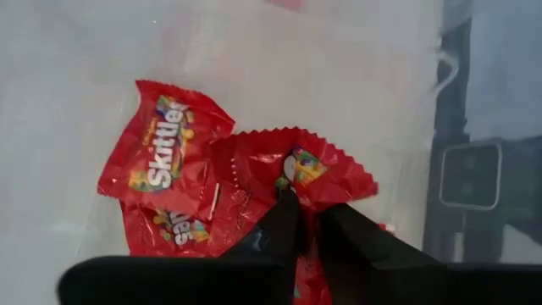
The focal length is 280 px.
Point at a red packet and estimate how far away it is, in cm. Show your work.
Pixel: (157, 174)
Endpoints: (151, 207), (183, 89)
Apparent span = sqrt((183 - 151)**2 + (207 - 89)**2) = 122 px
True span ~ 7.7 cm
Depth = focal length * true span / apparent span = 280 * 7.7 / 122 = 17.7 cm
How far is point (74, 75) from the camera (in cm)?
19.0
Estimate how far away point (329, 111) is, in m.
0.210
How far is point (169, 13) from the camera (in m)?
0.203
